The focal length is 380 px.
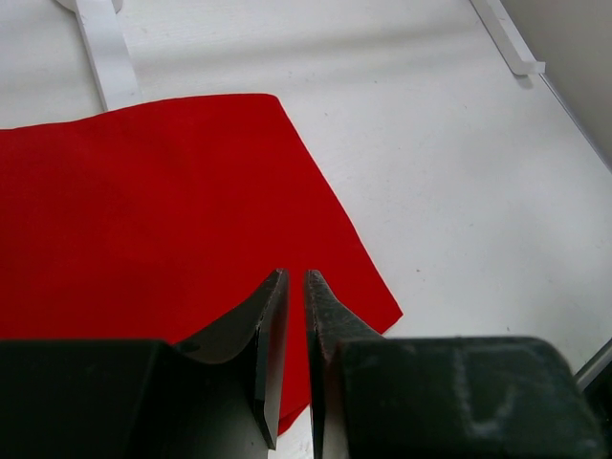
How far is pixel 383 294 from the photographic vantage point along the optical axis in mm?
317

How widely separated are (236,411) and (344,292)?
0.820 ft

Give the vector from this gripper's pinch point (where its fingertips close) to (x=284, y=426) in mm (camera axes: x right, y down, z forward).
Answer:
(-11, 119, 112)

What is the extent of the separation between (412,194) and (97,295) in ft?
0.961

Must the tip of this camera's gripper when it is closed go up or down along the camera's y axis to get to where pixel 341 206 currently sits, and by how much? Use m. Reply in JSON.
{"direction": "up", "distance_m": 0.042}

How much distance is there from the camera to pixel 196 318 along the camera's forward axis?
10.10 inches

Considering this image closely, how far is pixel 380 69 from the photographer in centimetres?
43.4

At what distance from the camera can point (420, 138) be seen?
1.359ft

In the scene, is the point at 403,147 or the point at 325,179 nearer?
the point at 325,179

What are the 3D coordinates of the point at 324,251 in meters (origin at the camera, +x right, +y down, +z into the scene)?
(0.013, 0.013, 0.310)

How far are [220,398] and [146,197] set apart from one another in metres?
0.251

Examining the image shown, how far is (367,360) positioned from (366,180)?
348 mm

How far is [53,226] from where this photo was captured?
245 millimetres

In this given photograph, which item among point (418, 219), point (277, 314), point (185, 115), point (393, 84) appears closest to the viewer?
point (277, 314)

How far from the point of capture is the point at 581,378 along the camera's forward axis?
366 millimetres

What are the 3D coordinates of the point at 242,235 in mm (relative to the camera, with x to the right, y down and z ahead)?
(-51, 1, 290)

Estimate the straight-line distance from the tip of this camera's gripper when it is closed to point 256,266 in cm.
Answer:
14.0

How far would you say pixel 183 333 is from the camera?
0.250 metres

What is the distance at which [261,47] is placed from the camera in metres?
0.389

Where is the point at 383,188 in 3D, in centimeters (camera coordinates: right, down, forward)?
(7.5, -4.6, 37.3)

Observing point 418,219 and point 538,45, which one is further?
point 538,45

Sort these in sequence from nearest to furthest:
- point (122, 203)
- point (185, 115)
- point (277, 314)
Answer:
point (277, 314)
point (122, 203)
point (185, 115)

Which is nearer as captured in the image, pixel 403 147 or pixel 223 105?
pixel 223 105

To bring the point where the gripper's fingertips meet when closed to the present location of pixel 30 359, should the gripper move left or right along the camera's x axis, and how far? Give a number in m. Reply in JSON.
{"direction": "left", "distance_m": 0.019}

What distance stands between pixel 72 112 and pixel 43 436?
34.3 centimetres

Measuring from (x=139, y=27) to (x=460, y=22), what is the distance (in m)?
0.421

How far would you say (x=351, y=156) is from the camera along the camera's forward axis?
37.5 centimetres
